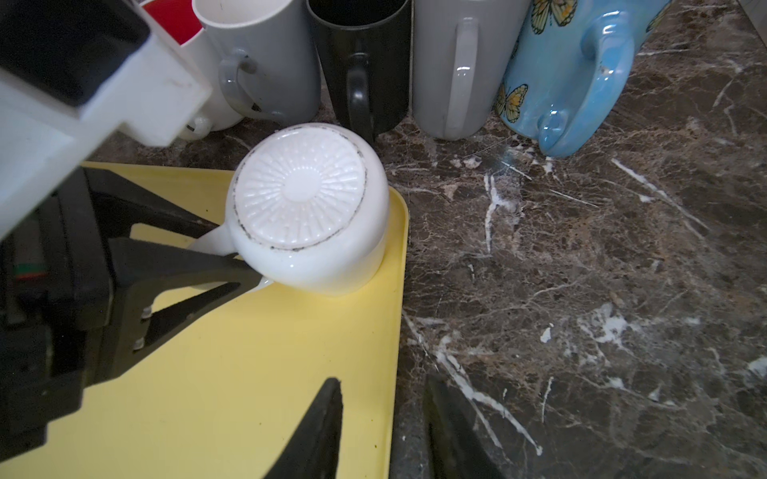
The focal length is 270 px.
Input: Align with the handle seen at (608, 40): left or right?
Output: Right.
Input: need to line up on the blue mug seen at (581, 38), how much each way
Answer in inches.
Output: 5.1 in to the right and 4.6 in up.
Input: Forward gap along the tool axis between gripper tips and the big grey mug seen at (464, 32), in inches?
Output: 5.4 in.
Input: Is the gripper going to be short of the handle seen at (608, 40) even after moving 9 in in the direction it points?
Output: No.
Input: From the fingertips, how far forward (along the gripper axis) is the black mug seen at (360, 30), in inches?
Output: 6.3 in.
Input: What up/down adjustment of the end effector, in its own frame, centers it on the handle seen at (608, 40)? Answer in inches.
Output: 4.4 in up.
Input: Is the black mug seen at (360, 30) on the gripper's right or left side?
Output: Left.
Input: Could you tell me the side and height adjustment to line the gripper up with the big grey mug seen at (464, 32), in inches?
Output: 2.1 in to the right and 4.7 in up.
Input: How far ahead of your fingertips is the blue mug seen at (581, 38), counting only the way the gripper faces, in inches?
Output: 5.6 in.
